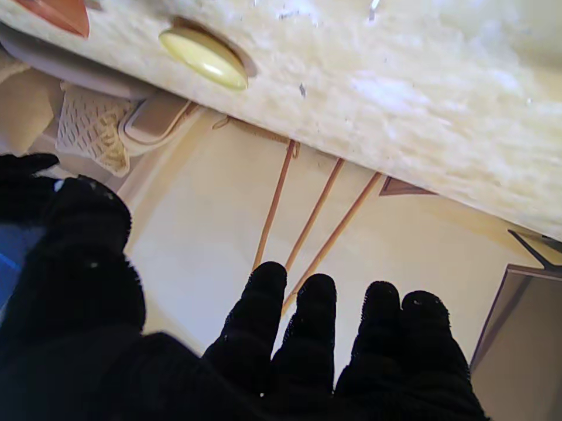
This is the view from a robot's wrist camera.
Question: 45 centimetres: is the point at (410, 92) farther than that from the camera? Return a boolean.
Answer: False

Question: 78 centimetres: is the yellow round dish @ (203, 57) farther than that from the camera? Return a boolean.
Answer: False

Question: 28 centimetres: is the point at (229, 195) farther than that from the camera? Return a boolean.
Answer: True

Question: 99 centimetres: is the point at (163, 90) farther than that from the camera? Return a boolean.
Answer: False

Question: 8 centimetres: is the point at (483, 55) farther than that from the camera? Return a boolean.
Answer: True

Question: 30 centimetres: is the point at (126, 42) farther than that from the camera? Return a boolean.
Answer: True

